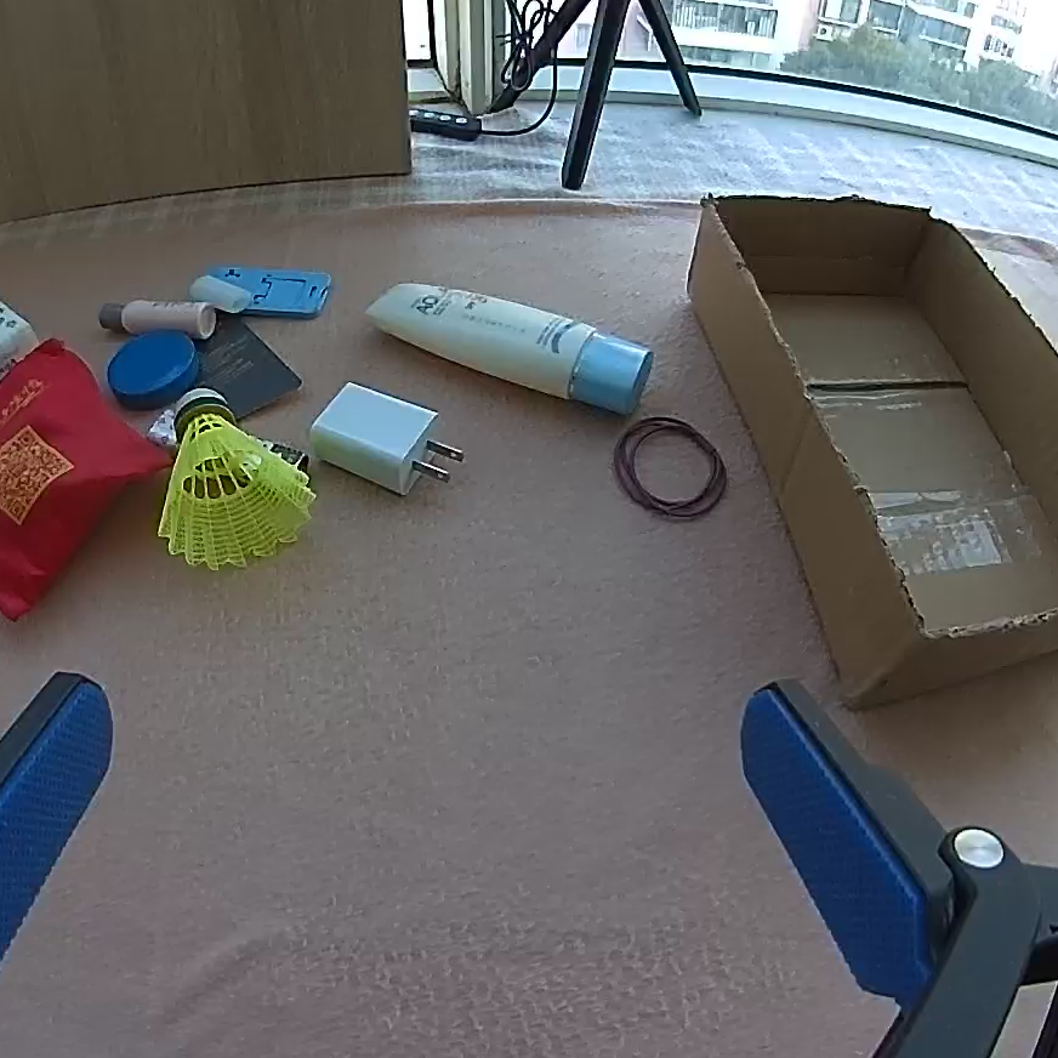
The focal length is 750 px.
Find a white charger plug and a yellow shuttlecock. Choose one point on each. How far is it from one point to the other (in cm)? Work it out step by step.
White charger plug: at (377, 438), depth ≈ 31.7 cm
Yellow shuttlecock: at (232, 493), depth ≈ 28.7 cm
Difference in the image plane ≈ 6.0 cm
Depth difference = 31.7 - 28.7 = 3.0 cm
Straight-line distance = √(difference in the image plane² + depth difference²) = √(6.0² + 3.0²) = 6.7 cm
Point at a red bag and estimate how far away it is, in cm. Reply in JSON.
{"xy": [32, 481], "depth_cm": 28.3}
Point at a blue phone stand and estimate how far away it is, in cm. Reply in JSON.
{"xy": [280, 293], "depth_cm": 41.3}
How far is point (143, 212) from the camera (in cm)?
50.1
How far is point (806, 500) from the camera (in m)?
0.277
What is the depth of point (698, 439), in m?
0.334
